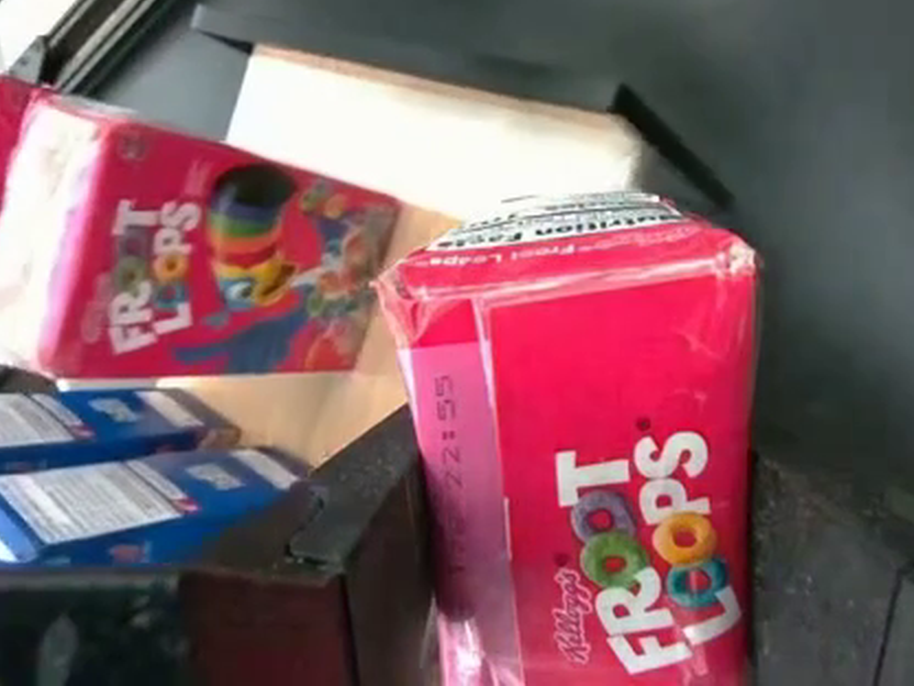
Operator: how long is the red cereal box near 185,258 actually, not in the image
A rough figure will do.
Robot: It measures roughly 124 mm.
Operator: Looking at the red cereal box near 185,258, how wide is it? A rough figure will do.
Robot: Around 72 mm, I'd say.
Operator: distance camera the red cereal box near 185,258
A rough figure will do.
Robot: Maybe 210 mm.
